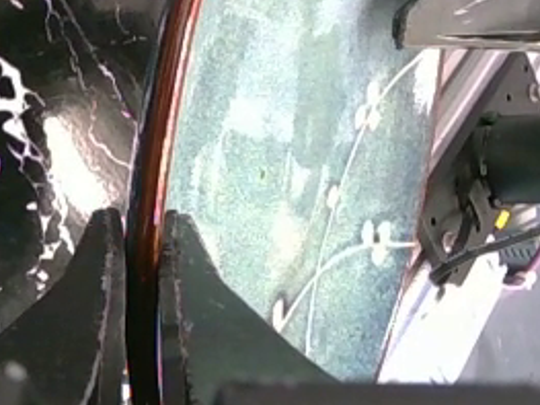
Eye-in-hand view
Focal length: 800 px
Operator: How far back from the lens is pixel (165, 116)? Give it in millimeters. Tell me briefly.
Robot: About 124 millimetres.
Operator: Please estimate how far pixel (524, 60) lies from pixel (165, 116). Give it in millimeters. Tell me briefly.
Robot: Estimated: 562 millimetres.
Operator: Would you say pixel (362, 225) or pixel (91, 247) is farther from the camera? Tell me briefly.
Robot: Pixel (362, 225), by depth.
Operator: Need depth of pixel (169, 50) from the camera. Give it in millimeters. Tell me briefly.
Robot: About 124 millimetres from the camera.
